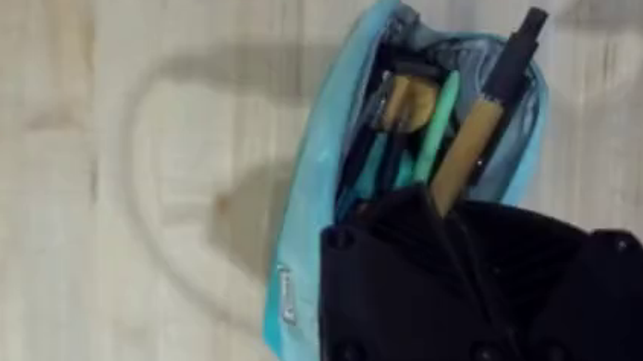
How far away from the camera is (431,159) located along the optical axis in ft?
1.096

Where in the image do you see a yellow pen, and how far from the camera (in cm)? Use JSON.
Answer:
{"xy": [482, 136], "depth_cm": 19.3}

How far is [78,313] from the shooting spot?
36.7 cm

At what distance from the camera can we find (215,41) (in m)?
0.363

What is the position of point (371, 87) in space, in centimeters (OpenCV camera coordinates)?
(2.9, -5.5, 33.0)

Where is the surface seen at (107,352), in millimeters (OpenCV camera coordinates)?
(-143, 115, 369)

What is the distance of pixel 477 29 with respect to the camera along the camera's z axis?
368mm

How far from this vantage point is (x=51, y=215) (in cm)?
36.4

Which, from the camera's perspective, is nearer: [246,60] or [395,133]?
[395,133]

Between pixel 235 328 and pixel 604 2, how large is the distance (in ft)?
1.072

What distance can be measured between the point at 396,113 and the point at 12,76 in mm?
251

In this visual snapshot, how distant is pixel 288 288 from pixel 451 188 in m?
0.158

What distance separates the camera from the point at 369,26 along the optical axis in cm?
30.1

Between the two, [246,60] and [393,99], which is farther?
[246,60]

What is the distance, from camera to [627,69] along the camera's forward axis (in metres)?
0.372

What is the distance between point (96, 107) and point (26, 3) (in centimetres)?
8.2

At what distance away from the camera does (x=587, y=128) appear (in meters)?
0.373
